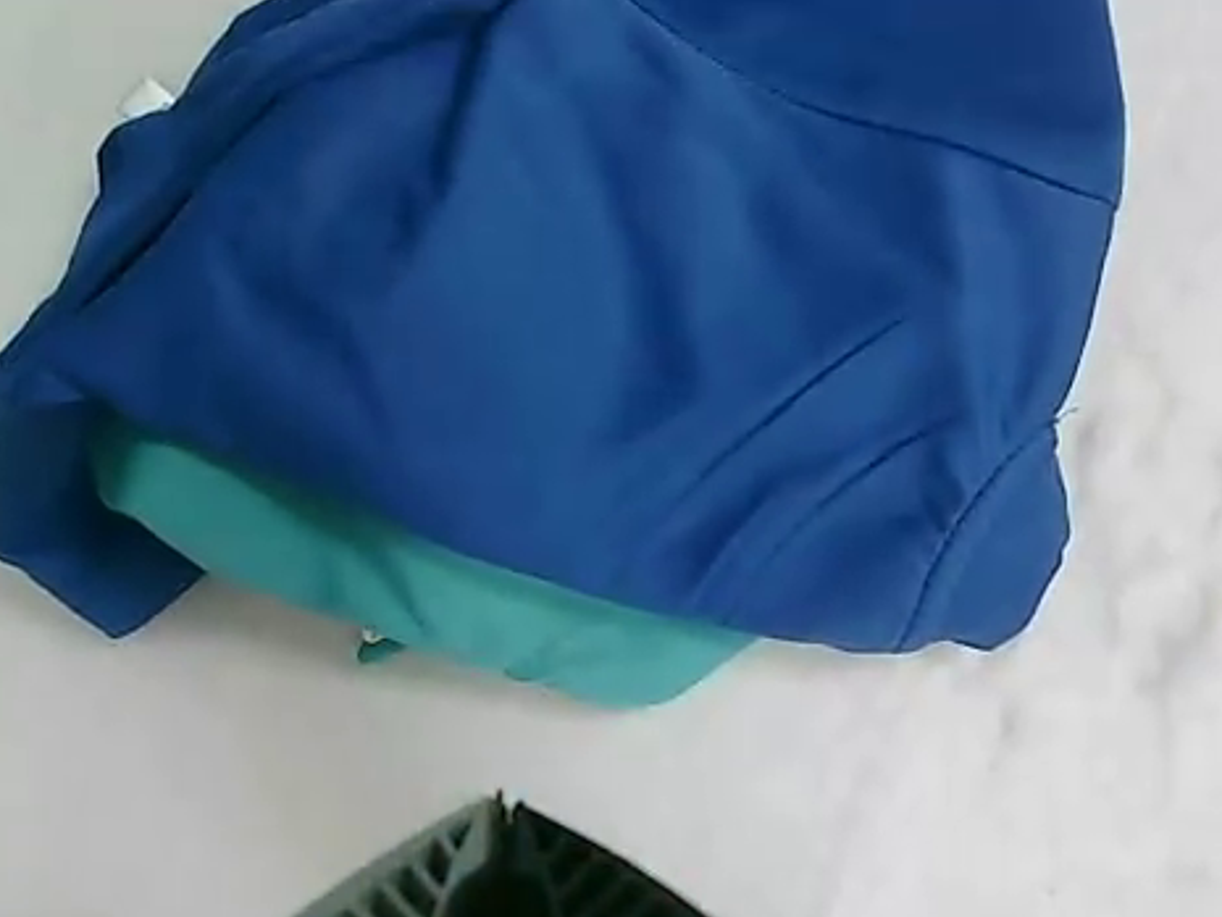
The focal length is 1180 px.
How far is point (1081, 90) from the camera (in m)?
0.253
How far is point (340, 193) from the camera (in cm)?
24.2
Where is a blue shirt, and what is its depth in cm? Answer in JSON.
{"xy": [653, 298], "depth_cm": 24.9}
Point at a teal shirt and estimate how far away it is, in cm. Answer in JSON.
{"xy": [445, 603], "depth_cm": 26.3}
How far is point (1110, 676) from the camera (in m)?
0.266
